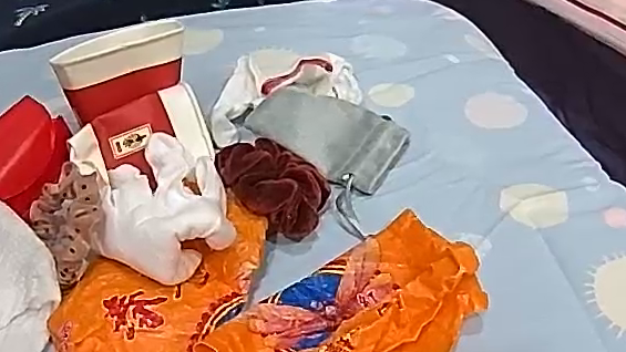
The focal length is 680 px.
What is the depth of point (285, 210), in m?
0.37
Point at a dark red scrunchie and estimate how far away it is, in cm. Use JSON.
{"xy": [272, 186], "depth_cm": 36.8}
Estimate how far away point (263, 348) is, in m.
0.33
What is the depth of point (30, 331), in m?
0.35
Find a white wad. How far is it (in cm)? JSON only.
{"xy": [160, 215], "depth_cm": 33.8}
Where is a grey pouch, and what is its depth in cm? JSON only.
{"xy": [331, 137], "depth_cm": 44.0}
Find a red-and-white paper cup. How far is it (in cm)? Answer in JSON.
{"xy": [129, 74], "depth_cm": 41.8}
